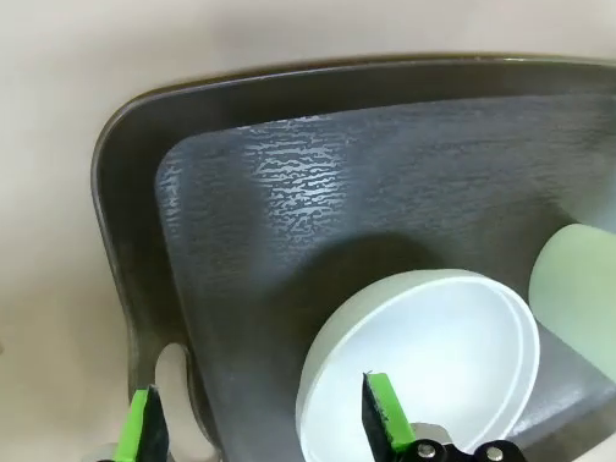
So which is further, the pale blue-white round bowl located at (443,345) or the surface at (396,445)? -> pale blue-white round bowl located at (443,345)
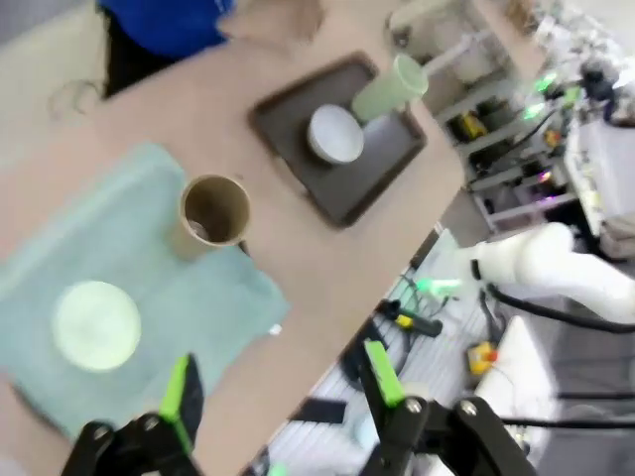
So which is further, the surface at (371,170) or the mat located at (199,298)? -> surface at (371,170)
